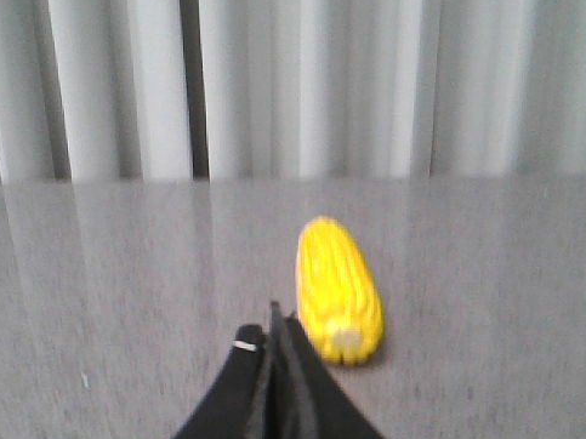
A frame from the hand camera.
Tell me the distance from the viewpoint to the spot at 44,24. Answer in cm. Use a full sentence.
From the viewpoint of this photo, the spot at 44,24 is 67.5 cm away.
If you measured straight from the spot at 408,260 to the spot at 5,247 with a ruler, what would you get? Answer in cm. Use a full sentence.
A straight line from the spot at 408,260 to the spot at 5,247 would be 36.0 cm long.
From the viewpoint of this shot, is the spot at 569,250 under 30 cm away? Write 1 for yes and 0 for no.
0
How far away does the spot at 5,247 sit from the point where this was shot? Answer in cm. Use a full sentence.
The distance from the camera to the spot at 5,247 is 53.6 cm.
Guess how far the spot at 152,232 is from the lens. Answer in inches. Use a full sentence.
The camera sees the spot at 152,232 at a depth of 22.6 in.
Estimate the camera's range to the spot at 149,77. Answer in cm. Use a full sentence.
The camera is separated from the spot at 149,77 by 68.4 cm.
